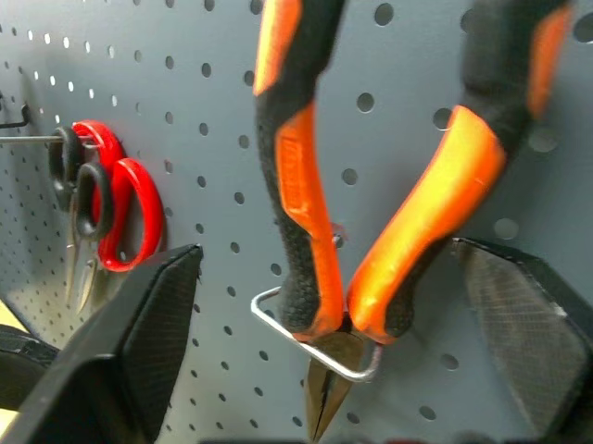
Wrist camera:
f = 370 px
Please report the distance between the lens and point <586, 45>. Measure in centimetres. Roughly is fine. 8 centimetres or so.
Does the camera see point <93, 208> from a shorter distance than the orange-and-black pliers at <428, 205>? no
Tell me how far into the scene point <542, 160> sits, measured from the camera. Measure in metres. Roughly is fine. The camera is 0.09 metres from point <542, 160>.
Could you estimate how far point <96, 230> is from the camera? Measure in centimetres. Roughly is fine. 19 centimetres.
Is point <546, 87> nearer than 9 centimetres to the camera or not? yes
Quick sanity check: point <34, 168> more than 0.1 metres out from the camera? yes
